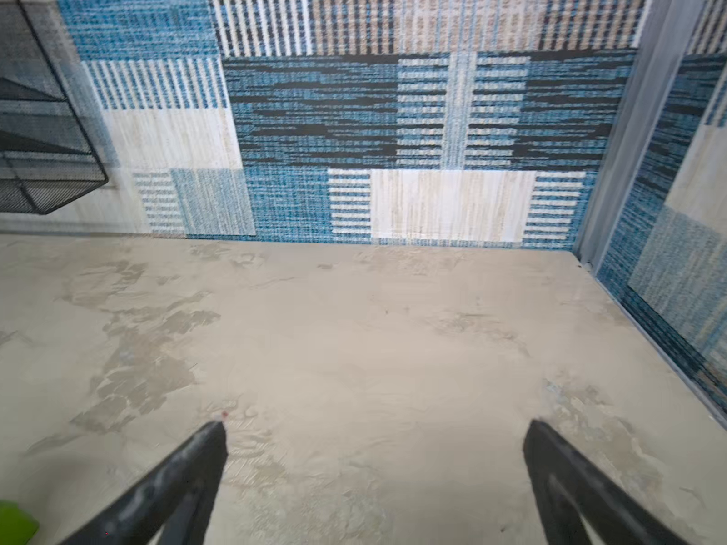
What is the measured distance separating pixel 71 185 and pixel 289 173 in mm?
352

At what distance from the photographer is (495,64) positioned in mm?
396

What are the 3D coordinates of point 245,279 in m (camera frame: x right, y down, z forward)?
(-0.162, 0.009, 0.431)

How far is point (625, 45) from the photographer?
1.201 feet

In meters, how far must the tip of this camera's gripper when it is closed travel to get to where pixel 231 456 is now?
0.190

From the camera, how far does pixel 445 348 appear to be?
1.023 ft

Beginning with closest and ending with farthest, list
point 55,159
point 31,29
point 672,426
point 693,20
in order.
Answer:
point 672,426 → point 693,20 → point 31,29 → point 55,159

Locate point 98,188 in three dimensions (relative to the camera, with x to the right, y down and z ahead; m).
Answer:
(-0.464, -0.139, 0.559)

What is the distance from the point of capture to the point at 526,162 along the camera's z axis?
448 millimetres

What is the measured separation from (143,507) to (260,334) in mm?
281

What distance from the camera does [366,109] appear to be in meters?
0.445

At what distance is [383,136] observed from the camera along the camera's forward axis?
1.510 feet

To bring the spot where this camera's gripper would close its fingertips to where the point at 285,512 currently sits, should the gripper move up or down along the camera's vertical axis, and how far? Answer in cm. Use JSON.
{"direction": "down", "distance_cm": 9.7}

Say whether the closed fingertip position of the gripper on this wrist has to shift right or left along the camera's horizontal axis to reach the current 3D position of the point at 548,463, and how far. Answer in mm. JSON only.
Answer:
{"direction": "right", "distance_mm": 47}

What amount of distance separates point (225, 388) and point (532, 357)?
0.960ft

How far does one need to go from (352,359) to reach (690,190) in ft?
1.339

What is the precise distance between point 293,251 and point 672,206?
1.631 ft

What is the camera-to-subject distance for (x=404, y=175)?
0.484m

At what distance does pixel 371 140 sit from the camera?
0.465m

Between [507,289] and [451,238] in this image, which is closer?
[507,289]

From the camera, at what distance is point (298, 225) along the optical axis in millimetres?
547

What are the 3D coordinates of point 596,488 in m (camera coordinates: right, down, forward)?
(0.052, 0.045, 0.066)

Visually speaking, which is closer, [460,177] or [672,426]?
[672,426]

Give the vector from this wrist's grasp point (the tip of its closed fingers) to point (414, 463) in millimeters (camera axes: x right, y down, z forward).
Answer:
(34, 80, 129)

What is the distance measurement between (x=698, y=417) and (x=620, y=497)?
0.944ft

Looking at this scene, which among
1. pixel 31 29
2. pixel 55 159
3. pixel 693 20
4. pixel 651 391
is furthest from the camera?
pixel 55 159

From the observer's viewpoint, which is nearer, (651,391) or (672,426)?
(672,426)
